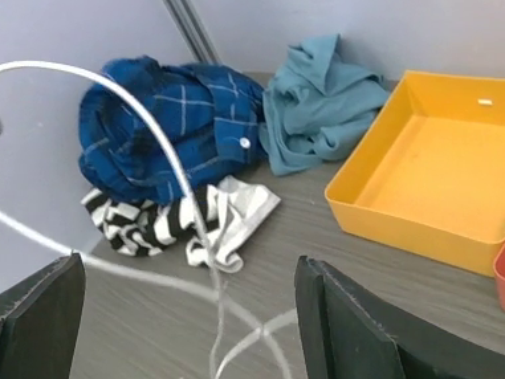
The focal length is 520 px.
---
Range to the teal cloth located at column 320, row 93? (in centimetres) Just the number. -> 65.3
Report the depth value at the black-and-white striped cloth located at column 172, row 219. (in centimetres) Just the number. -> 64.4
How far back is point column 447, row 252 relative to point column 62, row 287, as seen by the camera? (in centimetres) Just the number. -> 37.7
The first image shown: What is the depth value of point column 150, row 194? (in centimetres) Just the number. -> 66.4
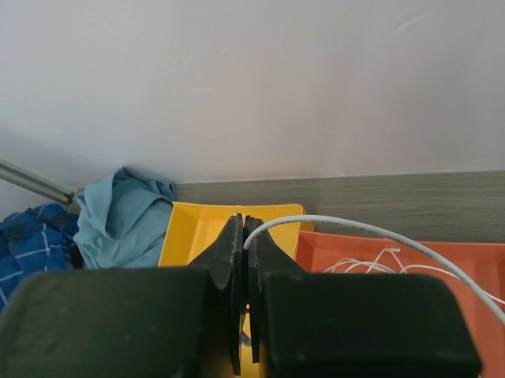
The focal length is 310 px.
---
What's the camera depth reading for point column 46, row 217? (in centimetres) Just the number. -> 50.7
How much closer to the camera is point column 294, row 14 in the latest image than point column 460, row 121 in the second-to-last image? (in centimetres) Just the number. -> 43.5
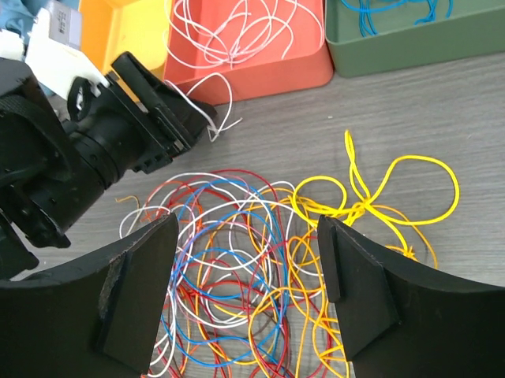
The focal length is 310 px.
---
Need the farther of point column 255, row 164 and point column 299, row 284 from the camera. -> point column 255, row 164
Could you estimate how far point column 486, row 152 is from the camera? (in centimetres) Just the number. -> 25.9
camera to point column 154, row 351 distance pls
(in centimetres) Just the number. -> 33.7
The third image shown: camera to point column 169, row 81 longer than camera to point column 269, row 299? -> Yep.
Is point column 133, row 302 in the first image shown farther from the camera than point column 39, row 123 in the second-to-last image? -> Yep.
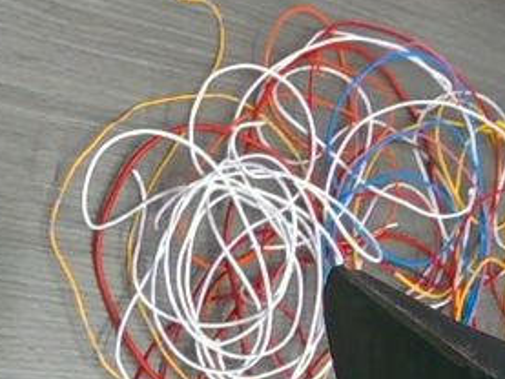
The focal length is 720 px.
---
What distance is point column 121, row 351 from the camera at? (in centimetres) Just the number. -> 33.3
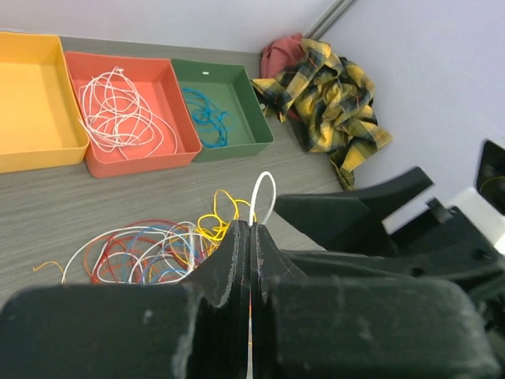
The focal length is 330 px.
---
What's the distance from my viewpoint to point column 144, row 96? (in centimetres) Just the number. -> 63.7
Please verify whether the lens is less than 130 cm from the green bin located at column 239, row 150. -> Yep.
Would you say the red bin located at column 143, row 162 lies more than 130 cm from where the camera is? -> Nope.
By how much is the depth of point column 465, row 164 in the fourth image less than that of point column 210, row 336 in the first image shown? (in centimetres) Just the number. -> 9.5
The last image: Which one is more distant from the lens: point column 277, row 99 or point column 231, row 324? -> point column 277, row 99
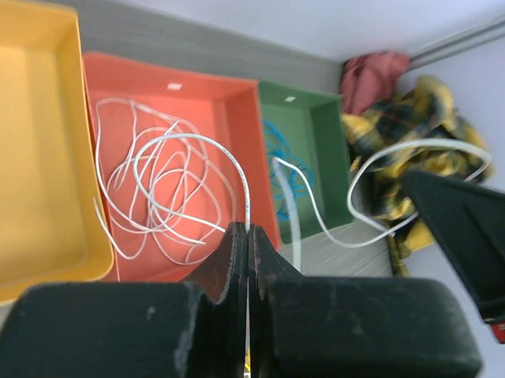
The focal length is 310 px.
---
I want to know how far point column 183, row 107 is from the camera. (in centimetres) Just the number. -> 35.4
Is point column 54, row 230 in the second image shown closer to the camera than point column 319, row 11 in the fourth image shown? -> Nope.
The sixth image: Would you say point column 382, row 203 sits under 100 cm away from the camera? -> Yep.
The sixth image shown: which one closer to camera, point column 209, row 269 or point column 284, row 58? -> point column 209, row 269
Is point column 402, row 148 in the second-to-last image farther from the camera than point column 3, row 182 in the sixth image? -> Yep.
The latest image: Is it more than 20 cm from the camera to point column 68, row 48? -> Yep.
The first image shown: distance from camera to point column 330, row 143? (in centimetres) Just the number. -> 64.0
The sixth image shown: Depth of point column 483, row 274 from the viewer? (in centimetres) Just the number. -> 16.1
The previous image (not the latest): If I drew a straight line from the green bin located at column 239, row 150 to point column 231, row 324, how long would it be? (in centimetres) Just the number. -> 62.8
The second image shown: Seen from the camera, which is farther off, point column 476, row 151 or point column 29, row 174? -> point column 29, row 174
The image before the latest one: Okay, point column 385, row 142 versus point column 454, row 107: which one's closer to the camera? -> point column 454, row 107
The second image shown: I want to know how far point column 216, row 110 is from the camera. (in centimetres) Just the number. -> 31.4
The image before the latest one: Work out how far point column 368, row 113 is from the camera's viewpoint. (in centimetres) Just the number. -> 77.2
